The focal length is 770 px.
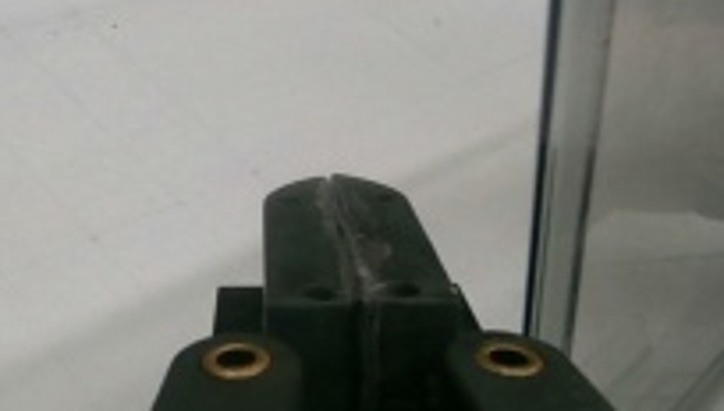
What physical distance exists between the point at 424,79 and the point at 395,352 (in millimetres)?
247

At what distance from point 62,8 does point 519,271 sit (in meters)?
0.19

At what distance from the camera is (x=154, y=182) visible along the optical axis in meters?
0.23

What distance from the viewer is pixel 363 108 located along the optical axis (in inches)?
11.63

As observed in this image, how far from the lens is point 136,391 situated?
174mm

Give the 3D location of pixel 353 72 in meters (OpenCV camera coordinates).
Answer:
(-0.004, -0.052, 0.313)

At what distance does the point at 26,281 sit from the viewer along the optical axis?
189mm

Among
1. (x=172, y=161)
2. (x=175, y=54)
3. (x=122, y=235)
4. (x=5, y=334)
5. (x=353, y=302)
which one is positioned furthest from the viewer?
(x=175, y=54)

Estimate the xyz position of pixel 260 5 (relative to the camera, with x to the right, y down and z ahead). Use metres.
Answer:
(-0.044, -0.084, 0.333)

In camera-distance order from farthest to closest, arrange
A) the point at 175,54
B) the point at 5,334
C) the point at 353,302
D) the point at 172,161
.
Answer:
the point at 175,54 > the point at 172,161 > the point at 5,334 > the point at 353,302

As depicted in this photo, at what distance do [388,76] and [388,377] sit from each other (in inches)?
9.57

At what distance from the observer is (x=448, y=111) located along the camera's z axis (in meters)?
0.31

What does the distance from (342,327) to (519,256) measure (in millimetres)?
177

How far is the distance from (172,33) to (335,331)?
23.5 centimetres

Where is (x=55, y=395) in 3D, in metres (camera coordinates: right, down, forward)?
(-0.070, 0.043, 0.167)

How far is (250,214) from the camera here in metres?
0.23

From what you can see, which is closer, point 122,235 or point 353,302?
point 353,302

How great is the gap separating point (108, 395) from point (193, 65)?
148 mm

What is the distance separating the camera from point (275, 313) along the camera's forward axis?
8.6 cm

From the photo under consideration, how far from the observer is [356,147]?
274 millimetres

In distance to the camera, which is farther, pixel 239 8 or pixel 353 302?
pixel 239 8

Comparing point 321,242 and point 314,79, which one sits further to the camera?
point 314,79

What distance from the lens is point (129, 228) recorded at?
21.3 centimetres
